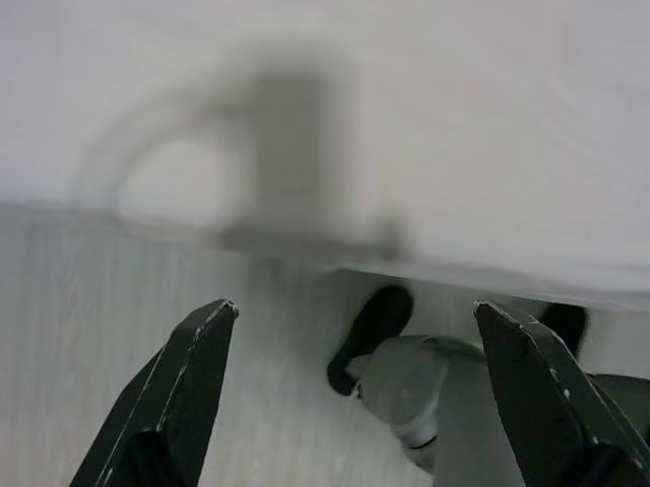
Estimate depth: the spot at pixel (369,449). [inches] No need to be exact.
Close to 27 in.

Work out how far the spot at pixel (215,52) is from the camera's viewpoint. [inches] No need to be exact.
I'd estimate 7 in.

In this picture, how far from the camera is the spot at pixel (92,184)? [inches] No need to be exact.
Roughly 8 in from the viewpoint.

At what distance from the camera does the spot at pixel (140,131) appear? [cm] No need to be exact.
The depth is 19 cm.

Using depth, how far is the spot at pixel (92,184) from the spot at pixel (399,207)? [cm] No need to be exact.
Estimated: 14 cm.

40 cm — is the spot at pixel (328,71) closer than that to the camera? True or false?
True

